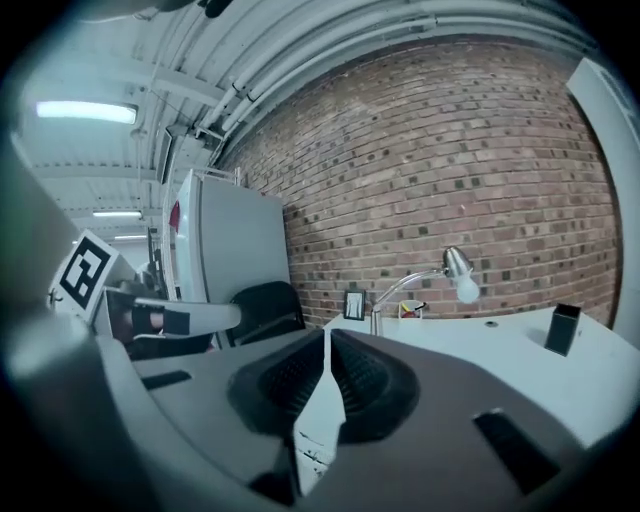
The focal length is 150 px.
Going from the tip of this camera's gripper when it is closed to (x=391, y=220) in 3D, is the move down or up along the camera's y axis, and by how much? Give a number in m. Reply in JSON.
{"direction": "up", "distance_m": 0.215}

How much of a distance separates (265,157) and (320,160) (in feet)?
1.972

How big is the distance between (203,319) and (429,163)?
0.852 m

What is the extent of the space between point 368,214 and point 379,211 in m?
0.055

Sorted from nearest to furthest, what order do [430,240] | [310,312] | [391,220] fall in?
[430,240] → [391,220] → [310,312]

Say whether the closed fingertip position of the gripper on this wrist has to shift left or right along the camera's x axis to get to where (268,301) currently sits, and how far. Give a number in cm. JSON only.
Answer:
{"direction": "left", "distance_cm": 25.6}

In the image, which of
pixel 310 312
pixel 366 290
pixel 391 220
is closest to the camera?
pixel 391 220

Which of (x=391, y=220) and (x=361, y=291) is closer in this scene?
(x=391, y=220)

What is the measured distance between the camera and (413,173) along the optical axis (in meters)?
0.569

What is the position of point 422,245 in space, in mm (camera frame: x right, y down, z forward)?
(430, -45, 581)

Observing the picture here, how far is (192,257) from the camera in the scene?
18.57 inches

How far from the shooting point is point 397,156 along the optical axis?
0.596 meters

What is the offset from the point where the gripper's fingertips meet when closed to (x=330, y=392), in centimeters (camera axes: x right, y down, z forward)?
(2.8, 29.8, 20.4)

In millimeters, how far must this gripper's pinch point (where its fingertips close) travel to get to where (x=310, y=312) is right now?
896

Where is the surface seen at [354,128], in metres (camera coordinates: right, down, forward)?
(0.179, -0.714, 0.689)

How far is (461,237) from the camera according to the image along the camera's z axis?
1.603ft

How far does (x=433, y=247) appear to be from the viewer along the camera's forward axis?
55.6 cm

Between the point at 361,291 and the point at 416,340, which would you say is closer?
the point at 416,340

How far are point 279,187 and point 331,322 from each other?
95.2 centimetres

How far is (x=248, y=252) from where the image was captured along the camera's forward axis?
2.268 ft

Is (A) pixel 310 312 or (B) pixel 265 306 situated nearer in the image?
(B) pixel 265 306

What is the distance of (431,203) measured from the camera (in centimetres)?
54.4

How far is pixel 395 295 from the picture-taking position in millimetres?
656

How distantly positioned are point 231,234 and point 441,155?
1.007 m

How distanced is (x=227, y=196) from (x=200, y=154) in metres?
1.690

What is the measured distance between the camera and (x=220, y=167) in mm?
1644

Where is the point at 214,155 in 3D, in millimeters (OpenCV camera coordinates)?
(-1322, -1232, 1417)
